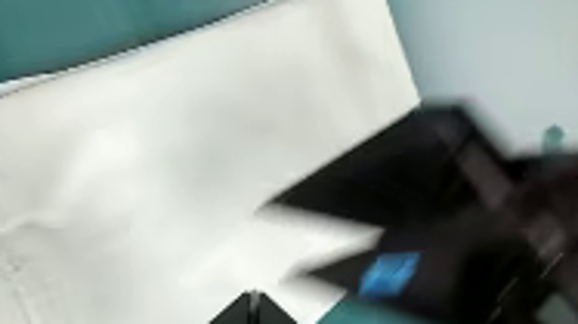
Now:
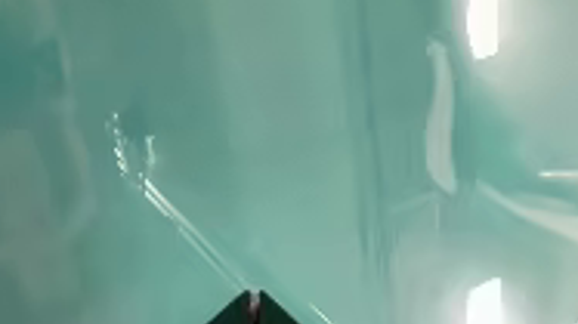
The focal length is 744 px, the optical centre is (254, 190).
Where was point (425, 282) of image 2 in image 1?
out of view
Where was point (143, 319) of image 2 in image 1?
out of view
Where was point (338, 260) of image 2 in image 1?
out of view
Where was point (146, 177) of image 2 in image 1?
out of view
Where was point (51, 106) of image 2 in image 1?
out of view
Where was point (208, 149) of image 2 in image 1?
out of view
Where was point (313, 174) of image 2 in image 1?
out of view
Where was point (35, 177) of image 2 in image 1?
out of view
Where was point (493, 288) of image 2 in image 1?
out of view
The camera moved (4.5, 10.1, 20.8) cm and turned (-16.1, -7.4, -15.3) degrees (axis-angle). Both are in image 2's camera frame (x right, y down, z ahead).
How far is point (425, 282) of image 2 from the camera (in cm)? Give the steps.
Same point in image 1: out of view, so can't triangulate
Estimated depth ~ 37.7 cm
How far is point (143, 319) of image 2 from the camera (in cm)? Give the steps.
Same point in image 1: out of view, so can't triangulate
Estimated depth ~ 31.5 cm
